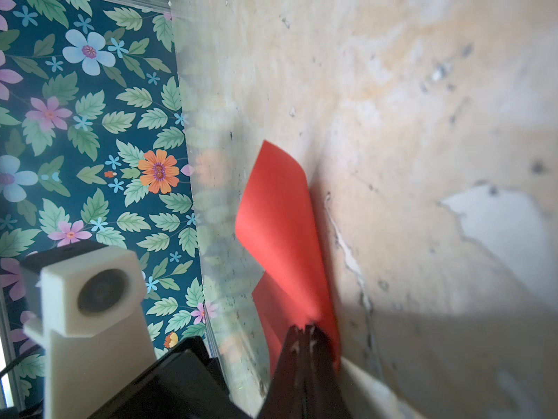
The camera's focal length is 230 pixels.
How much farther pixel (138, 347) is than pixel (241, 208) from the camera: 0.063m.
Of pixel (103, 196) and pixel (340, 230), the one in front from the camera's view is pixel (340, 230).
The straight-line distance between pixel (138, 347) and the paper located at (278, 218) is 0.130m.
